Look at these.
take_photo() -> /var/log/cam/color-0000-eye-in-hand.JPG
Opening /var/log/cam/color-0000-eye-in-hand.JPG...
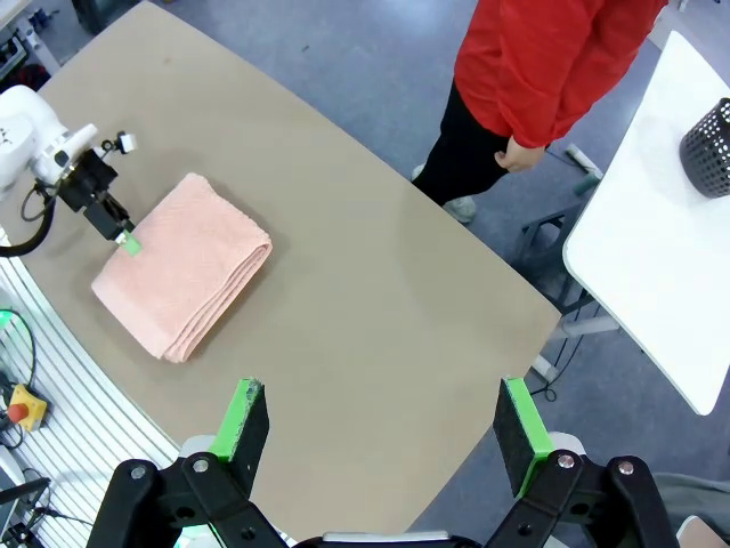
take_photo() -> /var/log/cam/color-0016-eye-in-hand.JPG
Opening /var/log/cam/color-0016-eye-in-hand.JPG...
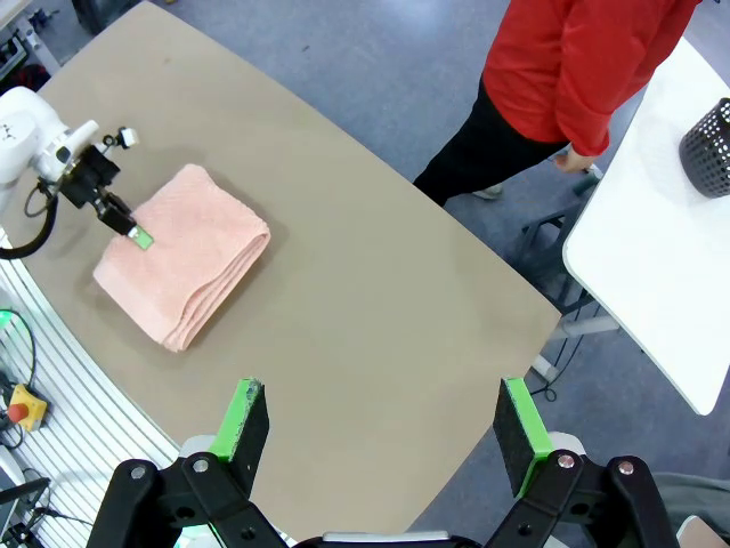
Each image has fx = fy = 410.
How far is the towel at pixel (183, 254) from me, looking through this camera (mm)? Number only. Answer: 595
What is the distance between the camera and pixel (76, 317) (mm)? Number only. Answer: 606
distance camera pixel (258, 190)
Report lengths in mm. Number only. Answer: 689
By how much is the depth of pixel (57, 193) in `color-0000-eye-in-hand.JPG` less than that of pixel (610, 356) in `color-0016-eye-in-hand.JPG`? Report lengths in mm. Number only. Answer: 1193
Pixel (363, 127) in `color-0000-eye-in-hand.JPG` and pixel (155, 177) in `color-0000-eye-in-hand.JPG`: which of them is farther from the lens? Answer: pixel (363, 127) in `color-0000-eye-in-hand.JPG`
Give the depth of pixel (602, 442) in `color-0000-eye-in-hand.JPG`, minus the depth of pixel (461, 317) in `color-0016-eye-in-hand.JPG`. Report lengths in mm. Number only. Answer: 892
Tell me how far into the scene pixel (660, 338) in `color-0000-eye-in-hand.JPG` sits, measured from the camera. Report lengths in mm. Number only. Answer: 730
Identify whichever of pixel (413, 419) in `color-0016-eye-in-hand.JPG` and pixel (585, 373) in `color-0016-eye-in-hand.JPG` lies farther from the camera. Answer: pixel (585, 373) in `color-0016-eye-in-hand.JPG`
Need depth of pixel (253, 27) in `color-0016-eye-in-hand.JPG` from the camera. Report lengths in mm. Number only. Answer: 1779
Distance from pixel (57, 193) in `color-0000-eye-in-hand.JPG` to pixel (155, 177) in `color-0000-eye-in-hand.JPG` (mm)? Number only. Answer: 219
